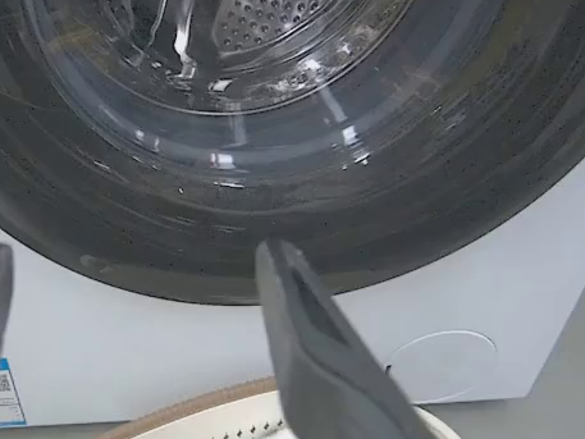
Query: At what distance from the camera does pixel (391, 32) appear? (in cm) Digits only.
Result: 46.7
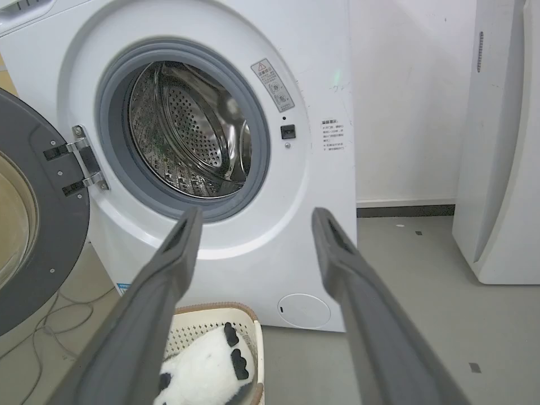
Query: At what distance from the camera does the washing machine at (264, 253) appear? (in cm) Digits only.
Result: 54.7
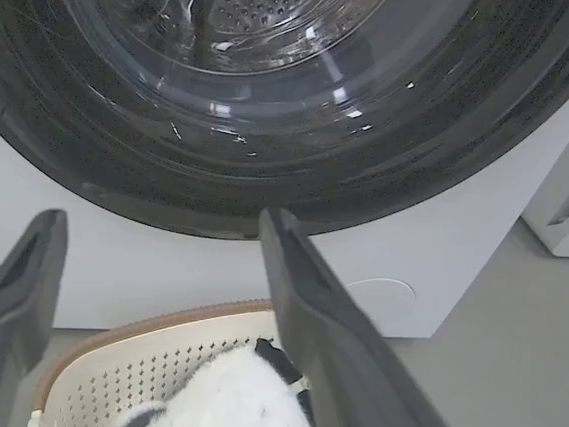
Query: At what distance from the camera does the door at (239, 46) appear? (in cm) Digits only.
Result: 41.0
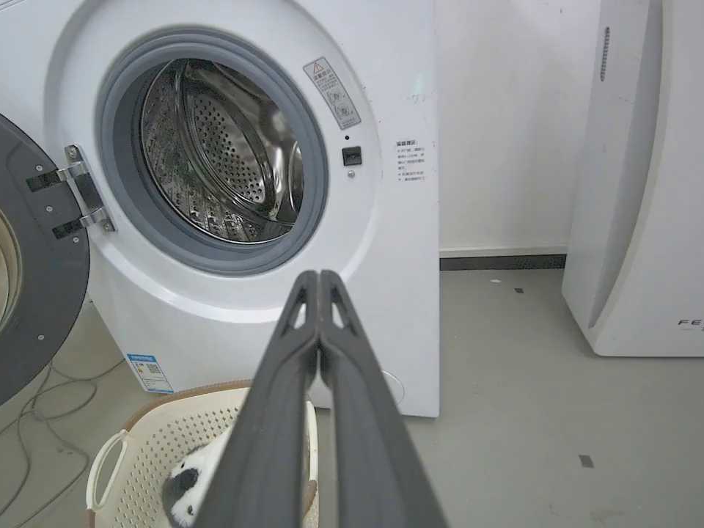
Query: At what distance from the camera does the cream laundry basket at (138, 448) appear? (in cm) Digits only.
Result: 52.0
